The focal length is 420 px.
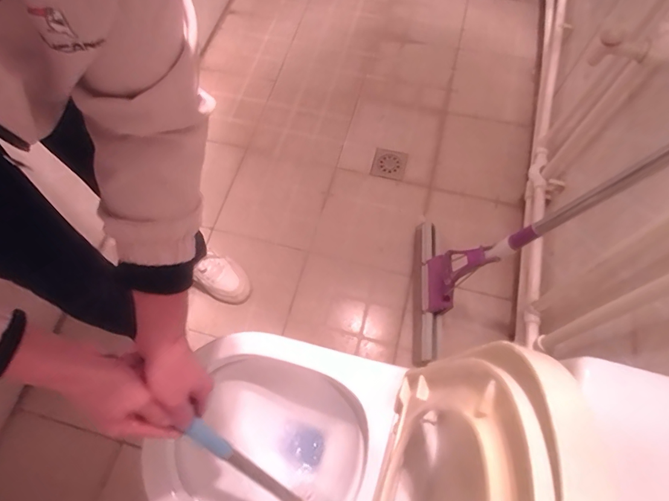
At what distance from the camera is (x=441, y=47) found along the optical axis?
147.2 centimetres

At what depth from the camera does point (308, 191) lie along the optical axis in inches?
50.93

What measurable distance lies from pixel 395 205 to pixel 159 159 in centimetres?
95.3

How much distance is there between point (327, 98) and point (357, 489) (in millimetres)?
1182

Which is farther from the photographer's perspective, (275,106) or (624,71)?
(275,106)

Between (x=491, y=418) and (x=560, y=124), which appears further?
(x=560, y=124)

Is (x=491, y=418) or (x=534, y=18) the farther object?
(x=534, y=18)

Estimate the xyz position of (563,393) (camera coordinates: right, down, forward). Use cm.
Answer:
(18.7, 11.6, 34.5)

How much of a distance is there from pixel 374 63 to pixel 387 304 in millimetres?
870

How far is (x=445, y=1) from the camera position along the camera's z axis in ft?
5.129

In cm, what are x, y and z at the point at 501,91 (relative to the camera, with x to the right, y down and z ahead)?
(55.1, -52.6, 138.1)

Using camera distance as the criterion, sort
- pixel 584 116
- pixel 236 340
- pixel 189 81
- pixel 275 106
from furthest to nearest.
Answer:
pixel 275 106, pixel 584 116, pixel 236 340, pixel 189 81

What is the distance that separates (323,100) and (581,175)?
0.827 m

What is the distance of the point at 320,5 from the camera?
63.90 inches

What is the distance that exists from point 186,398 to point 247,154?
39.97 inches

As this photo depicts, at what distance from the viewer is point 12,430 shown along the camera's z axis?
1.052 metres

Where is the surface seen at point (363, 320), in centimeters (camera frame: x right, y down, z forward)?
(7.8, 19.0, 115.1)

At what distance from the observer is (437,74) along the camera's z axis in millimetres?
1447

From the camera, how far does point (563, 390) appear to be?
0.348 m

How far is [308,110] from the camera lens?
1.416 metres

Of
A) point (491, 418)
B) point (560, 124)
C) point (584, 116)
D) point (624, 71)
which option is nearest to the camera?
point (491, 418)

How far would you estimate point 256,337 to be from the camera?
0.742m

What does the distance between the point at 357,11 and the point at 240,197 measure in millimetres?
894
